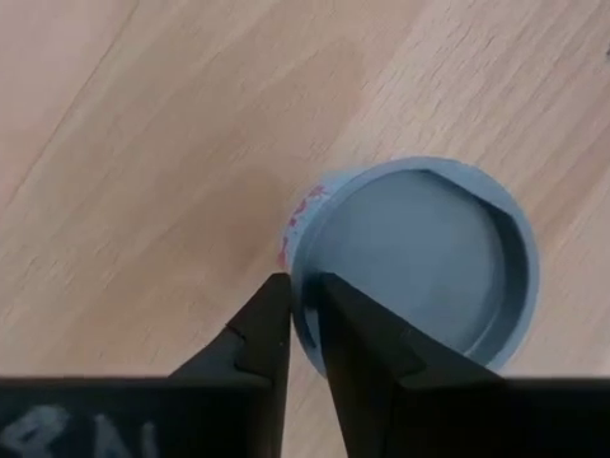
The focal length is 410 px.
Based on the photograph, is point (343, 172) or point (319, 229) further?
point (343, 172)

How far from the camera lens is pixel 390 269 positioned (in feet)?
0.382

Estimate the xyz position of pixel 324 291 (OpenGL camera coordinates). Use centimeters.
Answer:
(0.4, -1.5, -9.8)

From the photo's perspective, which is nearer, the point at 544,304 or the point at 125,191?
the point at 125,191

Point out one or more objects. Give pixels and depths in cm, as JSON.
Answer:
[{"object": "small can", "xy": [420, 260], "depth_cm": 11.8}]

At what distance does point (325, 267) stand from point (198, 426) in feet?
0.263

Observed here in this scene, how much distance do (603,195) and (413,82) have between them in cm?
7.9

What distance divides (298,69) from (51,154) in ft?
0.257

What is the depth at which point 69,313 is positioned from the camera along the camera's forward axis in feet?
0.396

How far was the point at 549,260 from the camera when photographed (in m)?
0.151

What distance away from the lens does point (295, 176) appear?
130 mm

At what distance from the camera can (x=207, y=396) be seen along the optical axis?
33 mm

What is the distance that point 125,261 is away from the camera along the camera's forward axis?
12.2 cm

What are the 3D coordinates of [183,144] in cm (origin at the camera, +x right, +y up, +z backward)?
(-3.7, 2.6, -12.2)

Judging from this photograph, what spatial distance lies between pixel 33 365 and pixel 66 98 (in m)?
0.099

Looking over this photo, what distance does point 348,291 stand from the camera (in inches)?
3.77

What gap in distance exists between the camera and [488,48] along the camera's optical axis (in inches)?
5.41

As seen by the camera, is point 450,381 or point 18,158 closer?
point 450,381
